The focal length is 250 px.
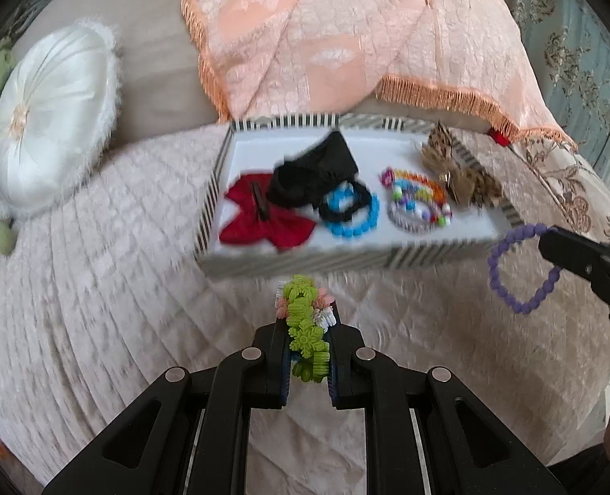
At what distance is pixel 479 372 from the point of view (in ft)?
0.460

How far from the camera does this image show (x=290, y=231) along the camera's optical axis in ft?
0.684

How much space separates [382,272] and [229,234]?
13.1cm

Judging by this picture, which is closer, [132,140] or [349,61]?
[349,61]

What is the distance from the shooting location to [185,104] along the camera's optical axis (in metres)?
0.374

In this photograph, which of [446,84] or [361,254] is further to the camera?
[446,84]

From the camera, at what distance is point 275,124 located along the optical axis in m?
0.308

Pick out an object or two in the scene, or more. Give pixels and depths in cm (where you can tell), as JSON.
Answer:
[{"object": "red bow", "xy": [265, 222], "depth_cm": 21.0}, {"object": "striped tray", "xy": [301, 263], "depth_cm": 17.4}, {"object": "peach fringed throw", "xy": [350, 45], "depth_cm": 29.7}, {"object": "blue bead bracelet", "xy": [352, 222]}, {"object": "round white cushion", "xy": [47, 118]}, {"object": "green flower bracelet", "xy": [305, 327]}]

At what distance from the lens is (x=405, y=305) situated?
0.598 ft

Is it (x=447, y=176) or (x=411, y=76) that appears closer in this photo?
(x=447, y=176)

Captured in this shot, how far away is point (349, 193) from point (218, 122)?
0.993 ft

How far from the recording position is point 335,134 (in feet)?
0.794

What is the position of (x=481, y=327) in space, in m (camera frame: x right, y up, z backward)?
(0.150, -0.068, -0.165)

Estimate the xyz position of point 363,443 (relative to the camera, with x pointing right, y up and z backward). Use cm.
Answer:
(3.7, -12.3, -11.7)

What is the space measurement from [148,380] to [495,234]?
0.369 metres

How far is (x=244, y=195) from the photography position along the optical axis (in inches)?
9.23

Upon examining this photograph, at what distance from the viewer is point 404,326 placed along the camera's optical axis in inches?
6.74

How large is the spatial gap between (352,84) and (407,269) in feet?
1.050
